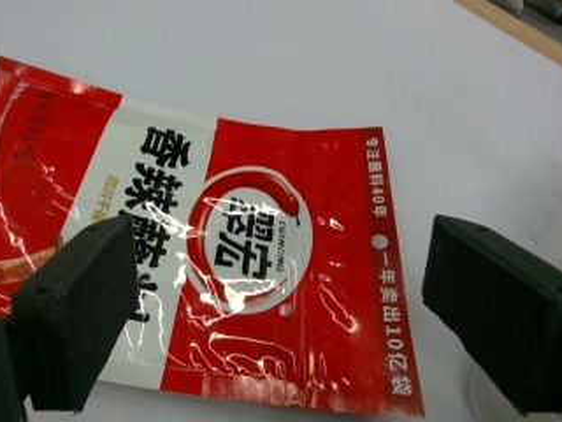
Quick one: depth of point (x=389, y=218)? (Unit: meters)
0.201m
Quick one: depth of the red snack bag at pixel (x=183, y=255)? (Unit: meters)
0.179m
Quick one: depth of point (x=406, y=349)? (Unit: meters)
0.164m
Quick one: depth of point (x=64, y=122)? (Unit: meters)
0.183m
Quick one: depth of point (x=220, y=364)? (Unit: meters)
0.155m
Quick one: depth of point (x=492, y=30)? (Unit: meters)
0.369m
